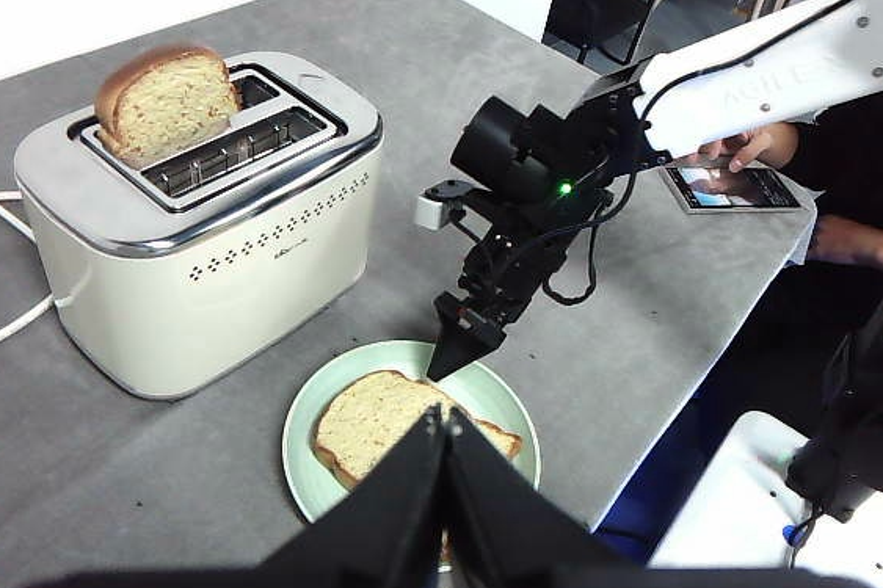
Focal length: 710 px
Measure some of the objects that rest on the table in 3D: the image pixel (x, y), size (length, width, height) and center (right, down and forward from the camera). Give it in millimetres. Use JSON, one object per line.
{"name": "white toaster", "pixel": [170, 275], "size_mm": [240, 147, 182], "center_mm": [-176, -47, 568]}

